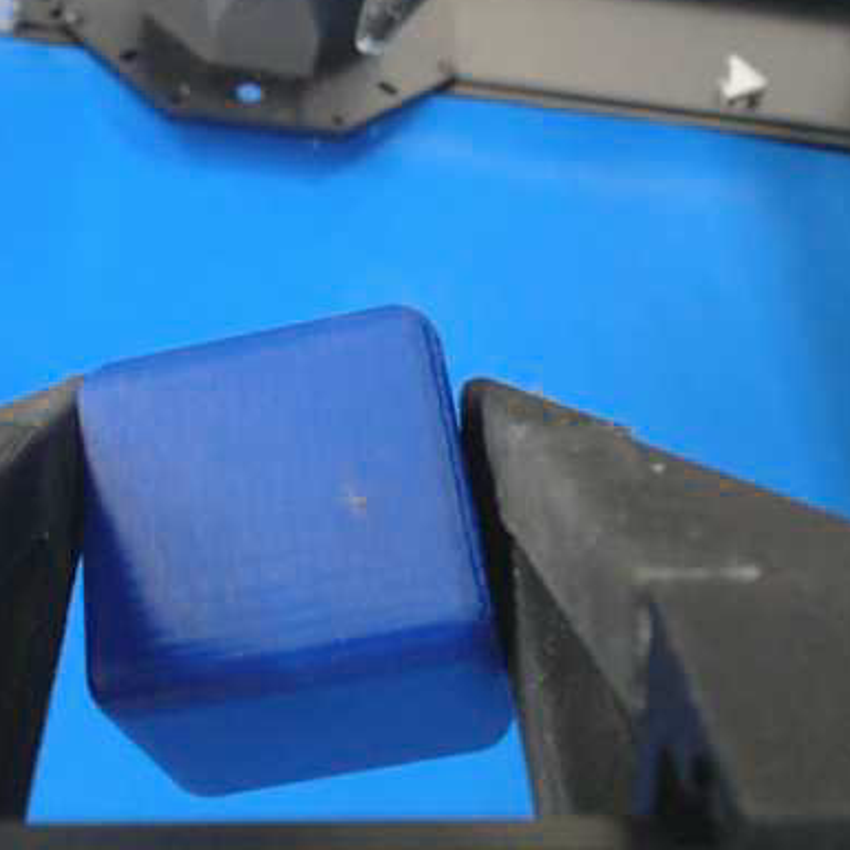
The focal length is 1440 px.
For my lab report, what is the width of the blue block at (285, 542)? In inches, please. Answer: About 1.4 in
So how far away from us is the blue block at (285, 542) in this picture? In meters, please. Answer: About 0.130 m
